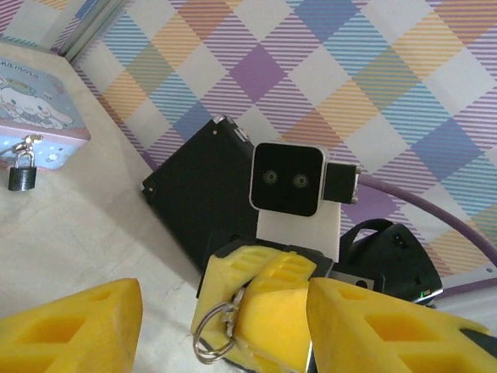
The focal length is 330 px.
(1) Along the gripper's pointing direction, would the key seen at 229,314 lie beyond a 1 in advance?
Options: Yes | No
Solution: No
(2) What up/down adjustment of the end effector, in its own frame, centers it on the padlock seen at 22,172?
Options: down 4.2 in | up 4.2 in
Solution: down 4.2 in
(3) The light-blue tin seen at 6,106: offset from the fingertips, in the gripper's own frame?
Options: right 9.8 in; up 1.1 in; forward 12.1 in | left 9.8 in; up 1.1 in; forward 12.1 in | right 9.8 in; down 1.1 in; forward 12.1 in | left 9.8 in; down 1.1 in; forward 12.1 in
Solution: left 9.8 in; down 1.1 in; forward 12.1 in
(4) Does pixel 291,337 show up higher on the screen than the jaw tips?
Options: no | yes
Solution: no
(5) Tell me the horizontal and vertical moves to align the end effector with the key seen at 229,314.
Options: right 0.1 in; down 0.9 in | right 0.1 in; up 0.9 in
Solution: right 0.1 in; down 0.9 in
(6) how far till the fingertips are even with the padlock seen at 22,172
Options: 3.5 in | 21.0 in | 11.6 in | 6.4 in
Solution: 11.6 in
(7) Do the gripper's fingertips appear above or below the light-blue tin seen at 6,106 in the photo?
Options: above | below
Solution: below
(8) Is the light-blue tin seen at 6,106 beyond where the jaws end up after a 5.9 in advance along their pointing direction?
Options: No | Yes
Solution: Yes
